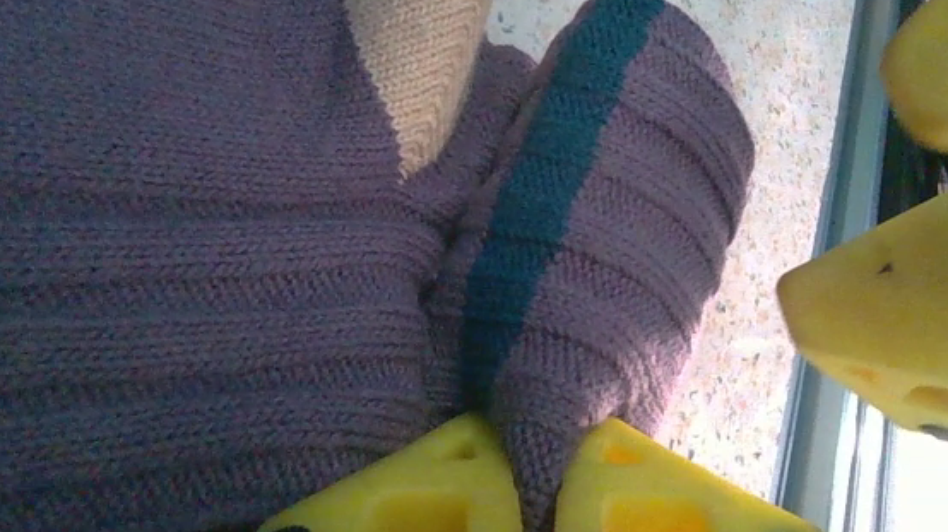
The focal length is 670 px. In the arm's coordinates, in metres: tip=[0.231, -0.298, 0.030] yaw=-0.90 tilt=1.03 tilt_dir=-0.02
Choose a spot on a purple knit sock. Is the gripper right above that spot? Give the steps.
Purple knit sock: at (579, 277)
Spot straight below the gripper: (435, 450)
Error right in the picture: about -0.006 m (measured in the arm's xy plane; from this camera angle, the point appears right of the landing spot)
Error up in the picture: about 0.024 m
Picture right, in the arm's axes = (cos(yaw), sin(yaw)) = (cos(-0.90), sin(-0.90)) = (0.622, -0.783)
Picture up, in the arm's axes = (-sin(yaw), cos(yaw)) = (0.783, 0.622)
Move = error right * picture right + error up * picture up = -0.006 * (0.622, -0.783) + 0.024 * (0.783, 0.622) = (0.015, 0.020) m
Target = tip + move = (0.231, -0.298) + (0.015, 0.020) = (0.246, -0.278) m
Length of the move = sqrt(0.015^2 + 0.020^2) = 0.025 m
Lined up (within 0.02 m)? 0.025 >= 0.02, so no
